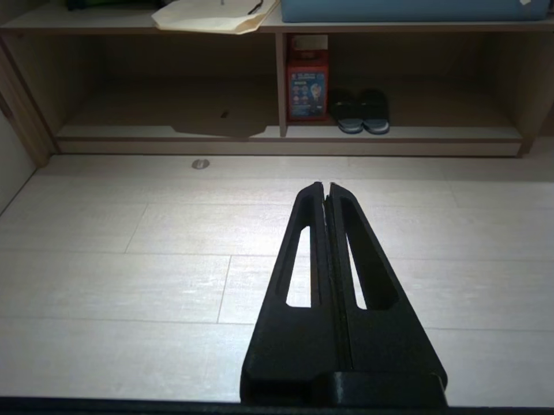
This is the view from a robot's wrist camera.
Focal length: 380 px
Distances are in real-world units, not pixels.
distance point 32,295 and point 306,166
Point 32,295 and point 306,166 are 84 cm apart.
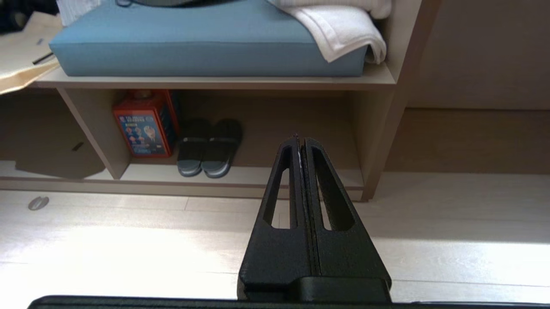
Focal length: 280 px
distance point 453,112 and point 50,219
Point 453,112 and point 50,219 are 156 cm apart.
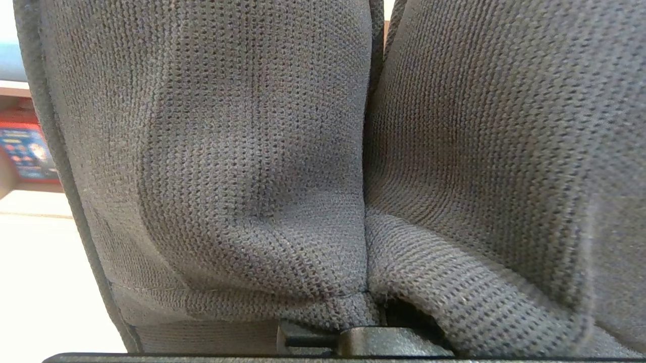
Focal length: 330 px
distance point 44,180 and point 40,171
Point 44,180 and point 40,171 are 3 cm apart.
